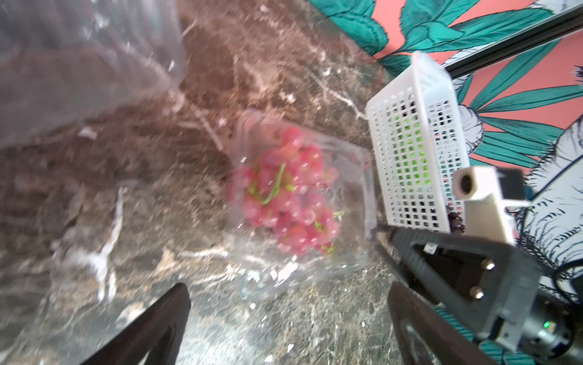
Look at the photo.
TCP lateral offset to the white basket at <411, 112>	right by 195 millimetres
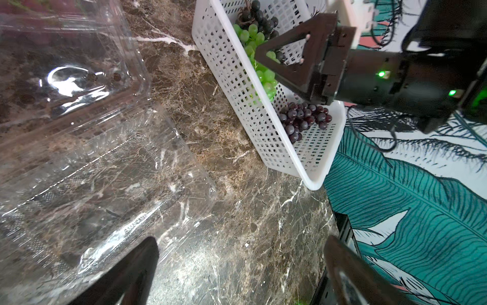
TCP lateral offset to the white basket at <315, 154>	right by 152 millimetres
